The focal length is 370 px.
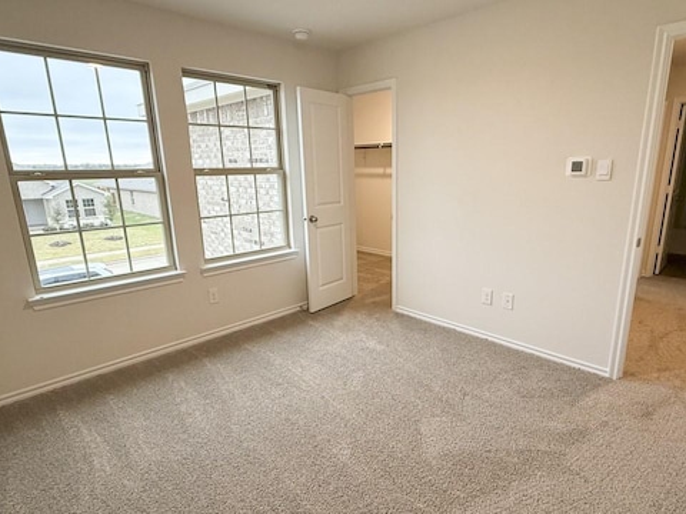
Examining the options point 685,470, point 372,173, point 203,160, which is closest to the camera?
point 685,470

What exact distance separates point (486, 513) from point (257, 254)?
265 cm

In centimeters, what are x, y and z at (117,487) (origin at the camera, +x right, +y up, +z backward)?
(-98, -102, -179)

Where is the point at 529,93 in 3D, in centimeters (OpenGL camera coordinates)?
(125, 109, -236)

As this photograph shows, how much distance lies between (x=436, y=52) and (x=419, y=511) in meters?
2.95

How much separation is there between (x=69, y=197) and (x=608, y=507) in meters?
3.34

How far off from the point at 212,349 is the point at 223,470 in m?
1.35

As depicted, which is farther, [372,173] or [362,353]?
[372,173]

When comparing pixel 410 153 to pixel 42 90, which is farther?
pixel 410 153

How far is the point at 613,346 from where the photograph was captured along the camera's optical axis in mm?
2231

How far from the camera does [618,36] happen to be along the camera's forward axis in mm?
1939

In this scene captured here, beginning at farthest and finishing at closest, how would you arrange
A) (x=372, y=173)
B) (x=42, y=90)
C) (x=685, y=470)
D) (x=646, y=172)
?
(x=372, y=173) → (x=42, y=90) → (x=646, y=172) → (x=685, y=470)

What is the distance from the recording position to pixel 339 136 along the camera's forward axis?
3.59 m

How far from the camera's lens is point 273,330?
132 inches

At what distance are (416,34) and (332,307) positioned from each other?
8.32ft

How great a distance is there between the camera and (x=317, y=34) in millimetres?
3122

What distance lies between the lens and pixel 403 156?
10.6 ft

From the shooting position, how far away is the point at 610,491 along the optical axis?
147 cm

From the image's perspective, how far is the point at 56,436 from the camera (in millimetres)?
2183

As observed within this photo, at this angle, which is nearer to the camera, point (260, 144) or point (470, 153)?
point (470, 153)

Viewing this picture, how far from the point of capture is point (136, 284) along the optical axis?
9.35 ft

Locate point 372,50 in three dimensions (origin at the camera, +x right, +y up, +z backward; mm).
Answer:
(275, 1814, -3276)

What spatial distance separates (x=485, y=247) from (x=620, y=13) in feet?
5.37
